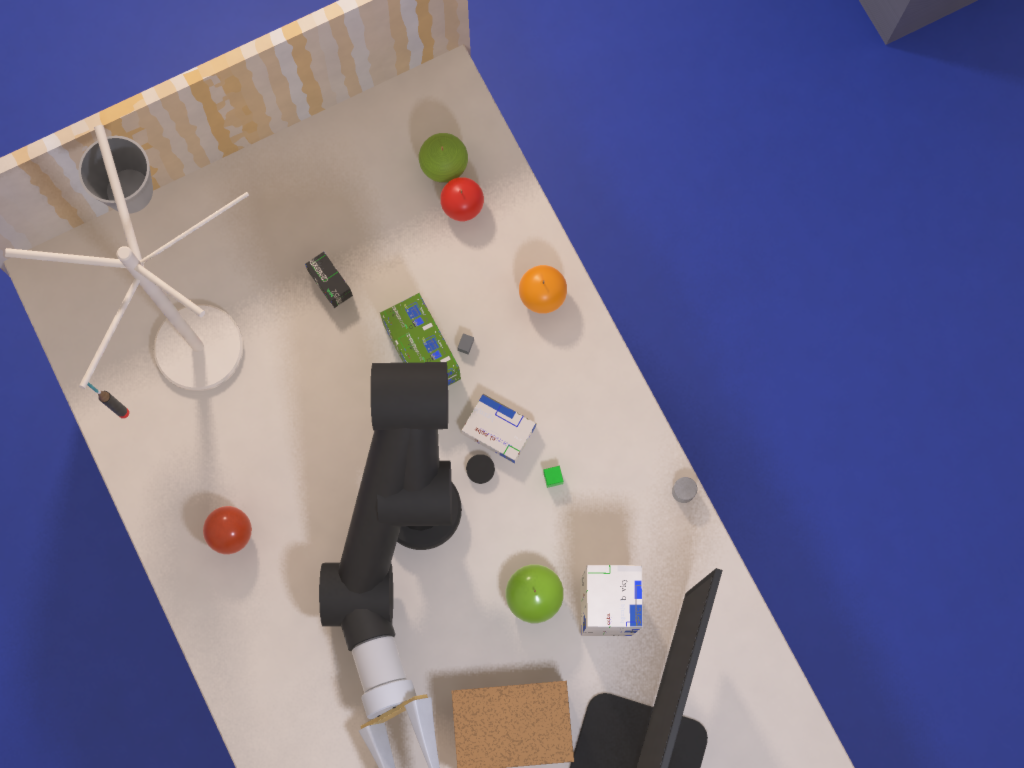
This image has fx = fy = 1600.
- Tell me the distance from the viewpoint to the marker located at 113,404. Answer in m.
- Around 1.98 m
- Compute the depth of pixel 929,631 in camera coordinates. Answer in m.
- Around 2.83 m
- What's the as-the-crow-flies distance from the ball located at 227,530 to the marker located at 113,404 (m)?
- Around 0.29 m
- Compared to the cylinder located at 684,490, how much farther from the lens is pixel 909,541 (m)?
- Around 0.62 m
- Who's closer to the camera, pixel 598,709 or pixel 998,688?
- Pixel 598,709
